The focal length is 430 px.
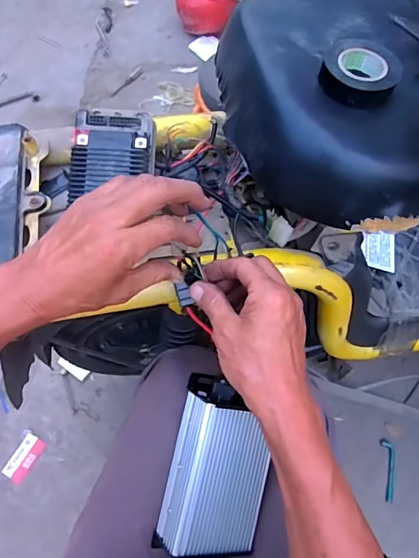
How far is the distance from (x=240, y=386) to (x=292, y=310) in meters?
0.073

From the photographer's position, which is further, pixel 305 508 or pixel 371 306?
pixel 371 306

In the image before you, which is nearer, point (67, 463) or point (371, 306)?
point (371, 306)

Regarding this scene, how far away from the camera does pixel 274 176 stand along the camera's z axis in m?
0.352

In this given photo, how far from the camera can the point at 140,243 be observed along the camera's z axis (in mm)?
322

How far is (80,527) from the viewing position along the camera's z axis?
47.0cm

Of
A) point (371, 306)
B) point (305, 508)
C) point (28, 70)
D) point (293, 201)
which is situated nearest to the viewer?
point (305, 508)

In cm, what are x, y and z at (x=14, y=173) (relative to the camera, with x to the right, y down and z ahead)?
(-22.1, -12.0, 48.5)

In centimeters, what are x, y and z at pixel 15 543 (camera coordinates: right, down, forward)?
(-37.4, 51.0, 82.5)

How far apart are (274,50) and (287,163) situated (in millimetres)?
104

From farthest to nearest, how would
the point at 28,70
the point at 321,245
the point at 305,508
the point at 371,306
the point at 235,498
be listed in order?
the point at 28,70, the point at 371,306, the point at 321,245, the point at 235,498, the point at 305,508

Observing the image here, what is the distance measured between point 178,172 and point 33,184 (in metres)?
0.168

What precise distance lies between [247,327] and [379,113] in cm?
19.8

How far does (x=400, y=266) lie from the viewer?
652 millimetres

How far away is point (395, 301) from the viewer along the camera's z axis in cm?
62.9

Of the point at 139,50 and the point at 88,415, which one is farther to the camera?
the point at 139,50

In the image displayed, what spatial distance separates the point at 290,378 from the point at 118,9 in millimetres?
1722

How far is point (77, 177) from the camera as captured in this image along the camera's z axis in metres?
0.470

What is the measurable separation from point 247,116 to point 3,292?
0.245 meters

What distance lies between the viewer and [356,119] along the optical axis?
33.5 centimetres

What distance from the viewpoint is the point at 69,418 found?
3.039 feet

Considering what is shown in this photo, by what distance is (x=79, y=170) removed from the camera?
47.2 centimetres

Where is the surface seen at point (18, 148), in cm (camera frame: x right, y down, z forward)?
(-22.5, -15.3, 50.2)
